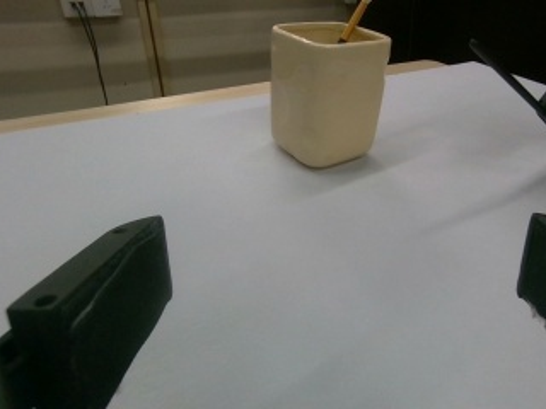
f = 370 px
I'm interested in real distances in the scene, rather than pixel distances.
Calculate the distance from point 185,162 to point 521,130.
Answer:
Roughly 388 mm in a straight line.
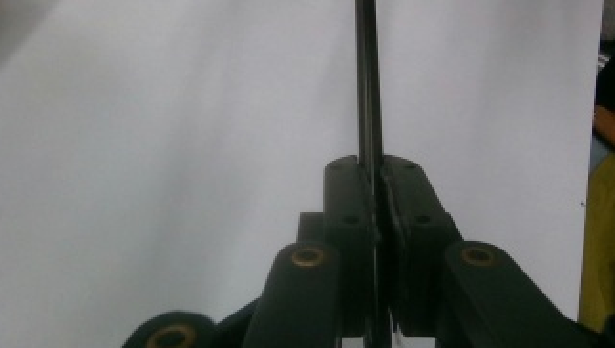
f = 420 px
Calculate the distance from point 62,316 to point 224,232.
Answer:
Roughly 61 mm in a straight line.
